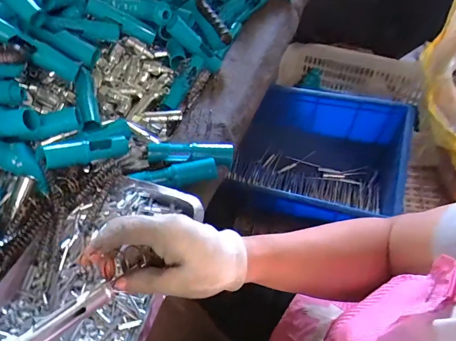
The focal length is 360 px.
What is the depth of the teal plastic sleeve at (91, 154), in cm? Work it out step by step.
Edge pixels: (44, 158), (129, 145)
True size ~ 11.1 cm
Apparent size = sqrt((129 - 44)**2 + (158 - 145)**2) = 86 px
Depth = focal length * true size / apparent size = 360 * 11.1 / 86 = 46.5 cm
